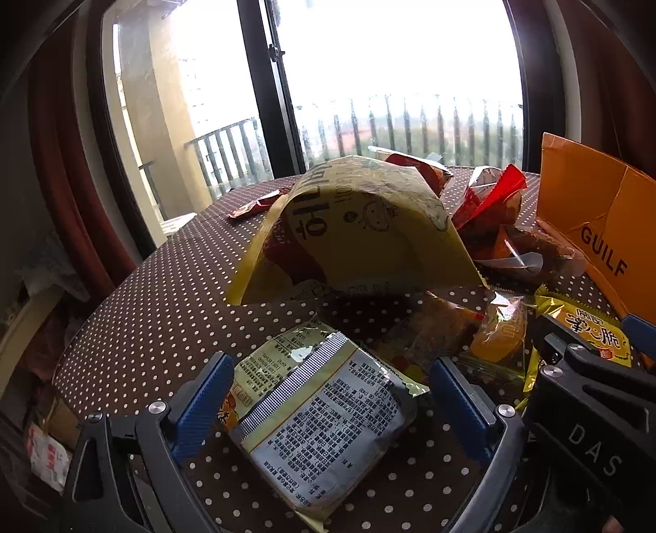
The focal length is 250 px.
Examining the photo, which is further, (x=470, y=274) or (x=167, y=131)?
(x=167, y=131)

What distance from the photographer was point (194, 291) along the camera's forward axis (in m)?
0.238

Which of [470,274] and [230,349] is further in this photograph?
[230,349]

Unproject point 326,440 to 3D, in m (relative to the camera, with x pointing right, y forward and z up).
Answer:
(-0.002, 0.089, -0.063)

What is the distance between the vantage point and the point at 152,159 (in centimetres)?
195.2

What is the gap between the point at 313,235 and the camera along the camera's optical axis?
157mm

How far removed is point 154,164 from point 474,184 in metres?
2.942

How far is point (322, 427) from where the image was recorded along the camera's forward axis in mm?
93

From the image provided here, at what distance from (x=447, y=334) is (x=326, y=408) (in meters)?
0.088

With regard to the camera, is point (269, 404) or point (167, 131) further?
point (167, 131)

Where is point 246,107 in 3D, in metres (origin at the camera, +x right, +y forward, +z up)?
(-0.771, 1.801, 1.598)

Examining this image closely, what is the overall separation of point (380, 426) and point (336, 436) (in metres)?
0.019

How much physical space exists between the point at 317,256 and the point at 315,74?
6.920ft

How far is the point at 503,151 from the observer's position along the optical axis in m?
1.579

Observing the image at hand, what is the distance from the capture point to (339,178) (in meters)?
0.157

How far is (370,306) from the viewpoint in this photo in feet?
0.599

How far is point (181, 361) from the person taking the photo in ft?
0.545

